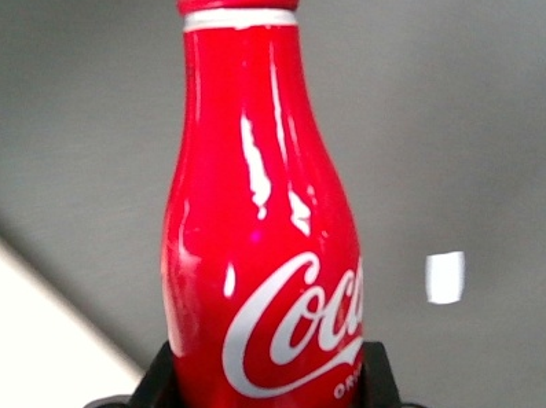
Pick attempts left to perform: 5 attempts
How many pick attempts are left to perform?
5 attempts
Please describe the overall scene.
A glossy red Coca-Cola bottle stands in the centre of the view, with black gripper parts visible on either side near the bottom edge. The background is a plain grey surface with a small white patch on the right, and a pale area fills the lower-left corner.
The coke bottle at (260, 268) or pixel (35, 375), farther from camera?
pixel (35, 375)
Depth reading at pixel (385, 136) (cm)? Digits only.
29.3
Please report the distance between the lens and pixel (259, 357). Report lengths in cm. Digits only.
11.6
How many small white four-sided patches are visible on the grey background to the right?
There is one such patch.
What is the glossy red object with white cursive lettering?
It is a Coca-Cola bottle.
